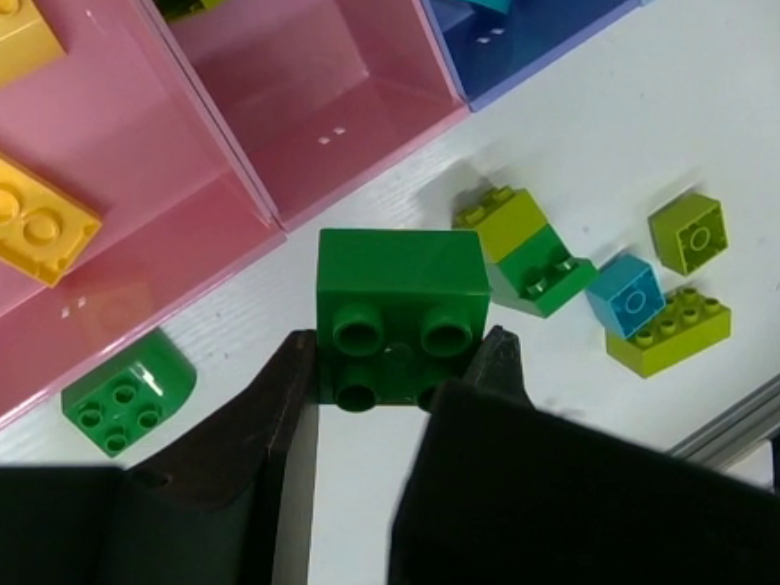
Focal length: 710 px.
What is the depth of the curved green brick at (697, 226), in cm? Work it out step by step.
Real size ≈ 4.0 cm
Edge pixels: (658, 253), (722, 210)
Apparent size = √((722 − 658)² + (253 − 210)²) = 77 px
Depth = focal length × real size / apparent size = 710 × 4.0 / 77 = 36.9 cm
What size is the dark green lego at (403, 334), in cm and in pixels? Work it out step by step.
Real size ≈ 3.5 cm
Edge pixels: (403, 231), (403, 405)
Apparent size = 405 − 231 = 174 px
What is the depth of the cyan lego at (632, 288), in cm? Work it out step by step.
Real size ≈ 3.7 cm
Edge pixels: (598, 317), (652, 272)
Apparent size = √((652 − 598)² + (317 − 272)²) = 70 px
Depth = focal length × real size / apparent size = 710 × 3.7 / 70 = 37.5 cm
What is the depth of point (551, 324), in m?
0.389
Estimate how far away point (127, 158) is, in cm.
26.7
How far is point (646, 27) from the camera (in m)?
0.341
